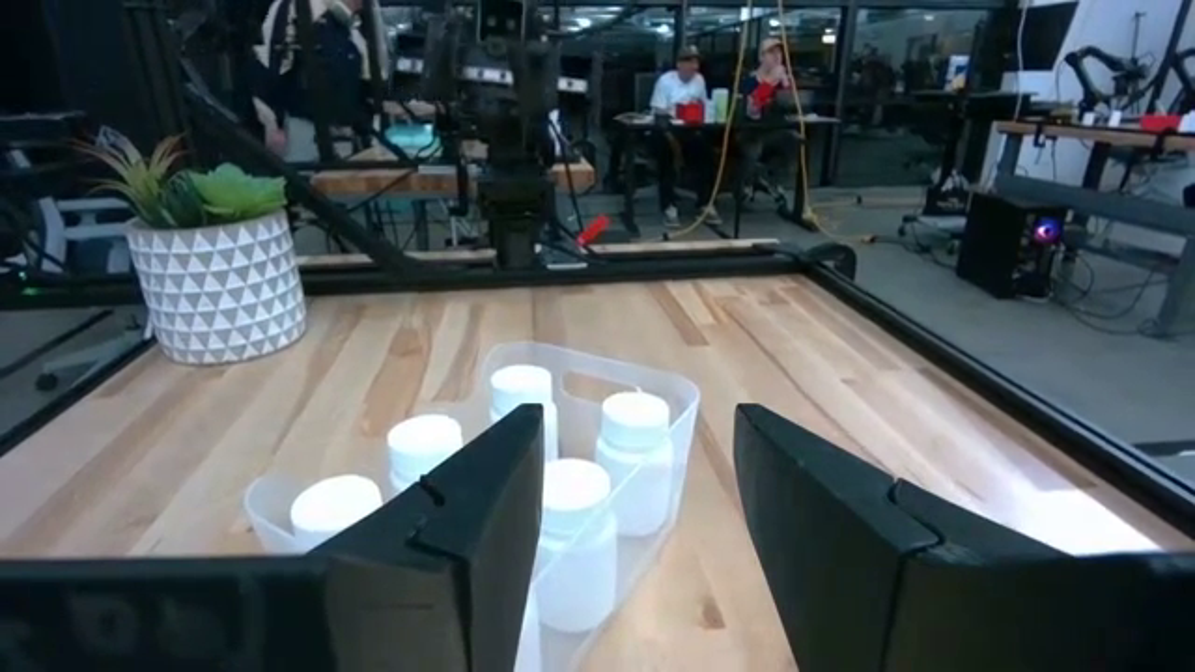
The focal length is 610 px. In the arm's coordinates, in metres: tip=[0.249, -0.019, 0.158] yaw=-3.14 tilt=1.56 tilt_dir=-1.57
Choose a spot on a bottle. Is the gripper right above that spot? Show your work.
Bottle: at (645, 484)
Going straight down, the gripper lands: below the image
Gap right in the image ≈ 0.008 m
Gap up in the image ≈ 0.146 m
Image right, in the arm's axes = (cos(yaw), sin(yaw)) = (cos(-3.14), sin(-3.14)) = (-1.000, -0.002)
Image up, in the arm's axes = (-sin(yaw), cos(yaw)) = (0.002, -1.000)
Move = gap right × image right + gap up × image up = 0.008 × (-1.000, -0.002) + 0.146 × (0.002, -1.000) = (-0.008, -0.146) m
New position = tip + move = (0.249, -0.019) + (-0.008, -0.146) = (0.241, -0.165) m
Distance to move = √((-0.008)² + (-0.146)²) = 0.146 m
Lined up (within 0.02 m)? 0.146 ≥ 0.02, so no
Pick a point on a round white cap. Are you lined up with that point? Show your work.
Round white cap: at (637, 417)
Going straight down, the gripper lands: below the image
Gap right in the image ≈ 0.007 m
Gap up in the image ≈ 0.184 m
Image right, in the arm's axes = (cos(yaw), sin(yaw)) = (cos(-3.14), sin(-3.14)) = (-1.000, -0.002)
Image up, in the arm's axes = (-sin(yaw), cos(yaw)) = (0.002, -1.000)
Move = gap right × image right + gap up × image up = 0.007 × (-1.000, -0.002) + 0.184 × (0.002, -1.000) = (-0.007, -0.184) m
New position = tip + move = (0.249, -0.019) + (-0.007, -0.184) = (0.242, -0.203) m
Distance to move = √((-0.007)² + (-0.184)²) = 0.184 m
Lined up (within 0.02 m)? 0.184 ≥ 0.02, so no
